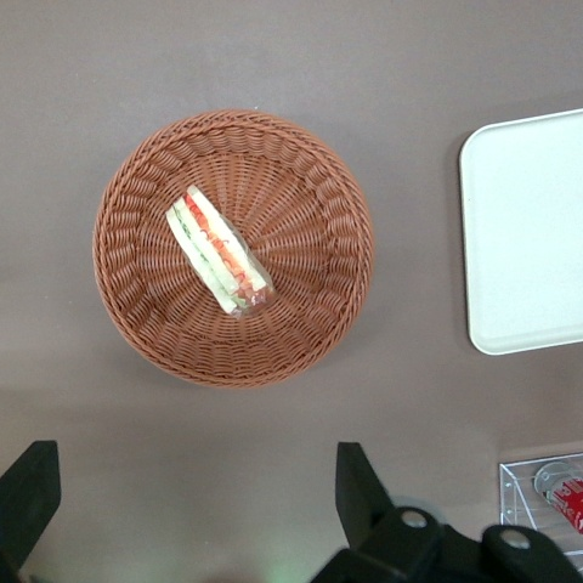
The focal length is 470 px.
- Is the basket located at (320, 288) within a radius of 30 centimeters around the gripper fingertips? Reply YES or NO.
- NO.
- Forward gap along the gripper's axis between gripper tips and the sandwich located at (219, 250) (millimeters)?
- 300 millimeters.
